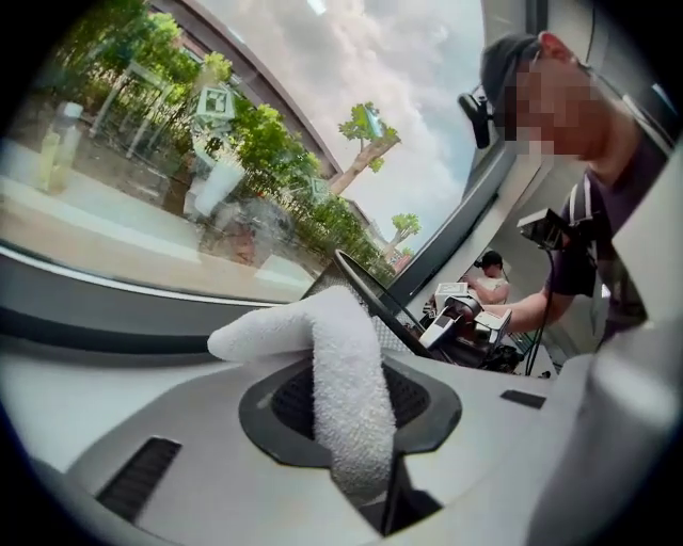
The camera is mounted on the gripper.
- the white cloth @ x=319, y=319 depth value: 9.0 centimetres
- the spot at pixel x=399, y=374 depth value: 7.3 centimetres
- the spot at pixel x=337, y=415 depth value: 6.1 centimetres
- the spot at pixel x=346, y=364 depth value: 7.4 centimetres
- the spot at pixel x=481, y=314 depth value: 22.6 centimetres
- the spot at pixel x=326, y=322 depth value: 8.8 centimetres
